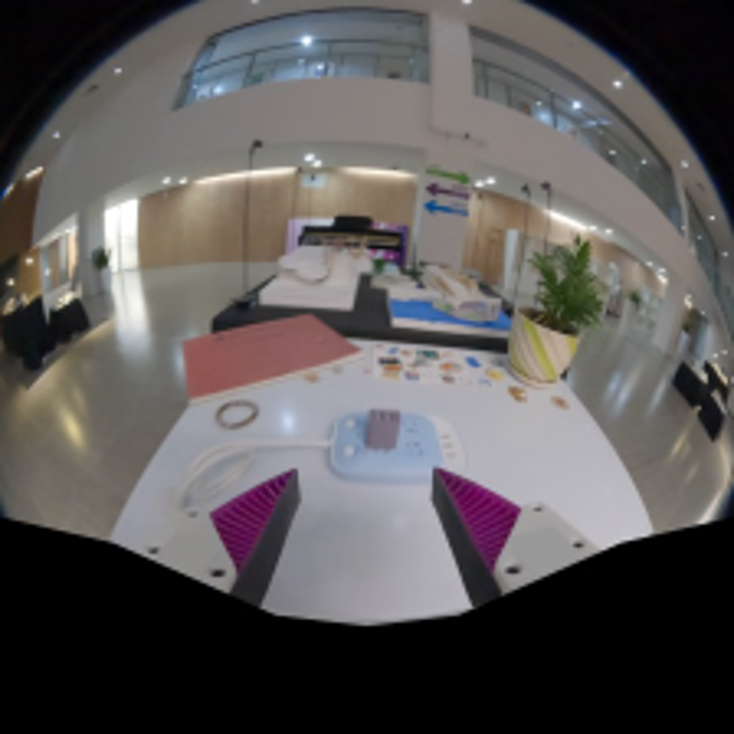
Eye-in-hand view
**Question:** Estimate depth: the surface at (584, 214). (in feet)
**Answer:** Its depth is about 11.4 feet.

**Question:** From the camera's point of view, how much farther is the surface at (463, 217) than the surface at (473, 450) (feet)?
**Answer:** The gap is 9.1 feet.

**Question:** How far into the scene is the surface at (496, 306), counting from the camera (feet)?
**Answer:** I'd say 2.9 feet.

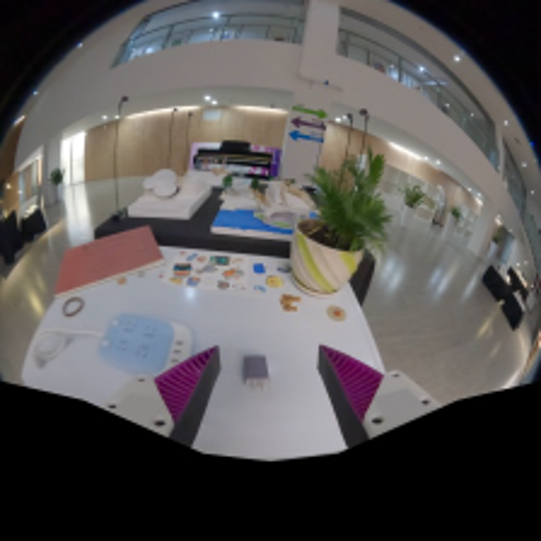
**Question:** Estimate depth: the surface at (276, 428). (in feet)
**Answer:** Its depth is about 0.8 feet.

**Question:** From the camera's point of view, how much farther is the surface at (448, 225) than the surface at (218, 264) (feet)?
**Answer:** The gap is 12.9 feet.

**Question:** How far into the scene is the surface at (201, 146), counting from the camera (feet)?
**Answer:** I'd say 14.9 feet.

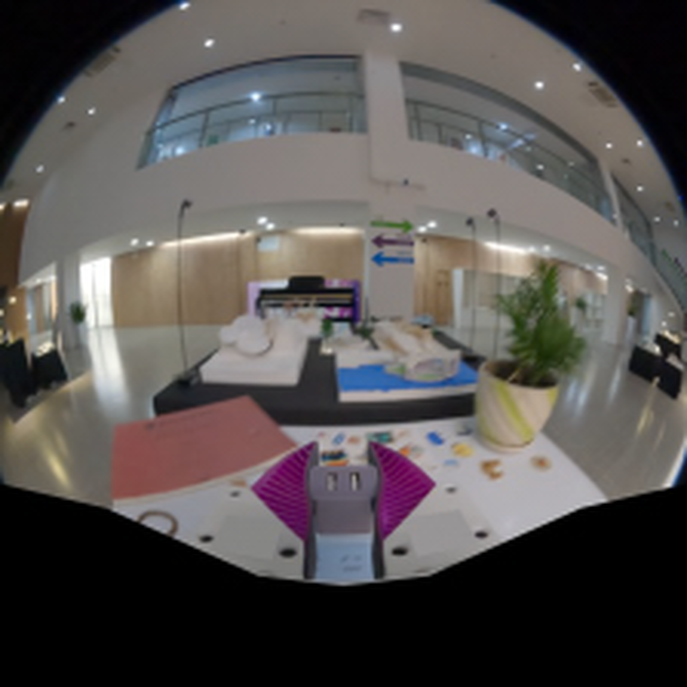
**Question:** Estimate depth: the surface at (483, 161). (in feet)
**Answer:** Its depth is about 10.0 feet.

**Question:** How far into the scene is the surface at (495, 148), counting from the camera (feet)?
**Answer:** I'd say 12.5 feet.

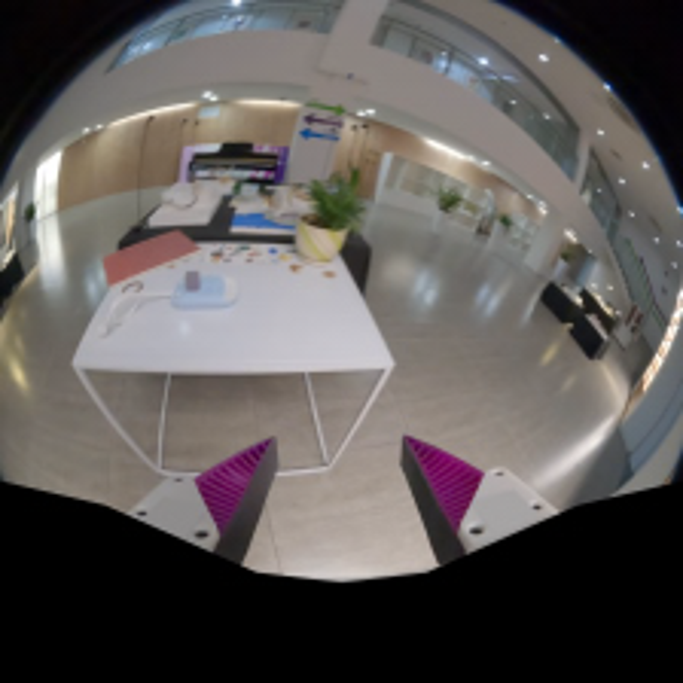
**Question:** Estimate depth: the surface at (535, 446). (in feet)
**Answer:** Its depth is about 5.2 feet.

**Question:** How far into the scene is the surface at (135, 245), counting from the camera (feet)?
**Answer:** I'd say 2.5 feet.

